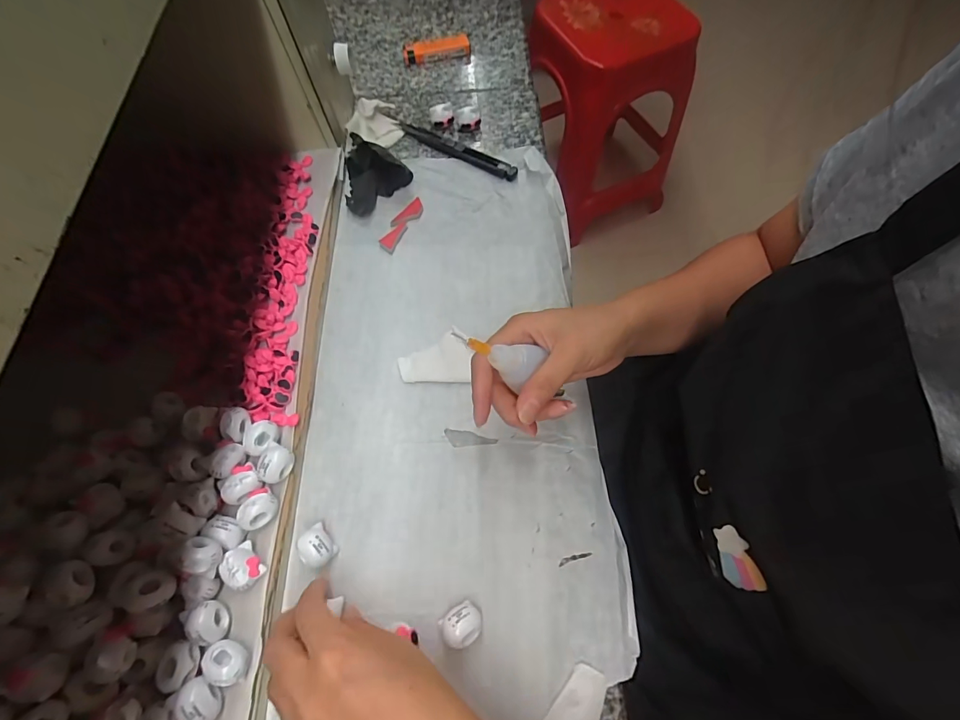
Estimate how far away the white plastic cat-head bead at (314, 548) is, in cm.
28.8
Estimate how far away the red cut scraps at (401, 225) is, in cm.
40.3
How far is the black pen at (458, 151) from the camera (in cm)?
43.8
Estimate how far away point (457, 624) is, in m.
0.260
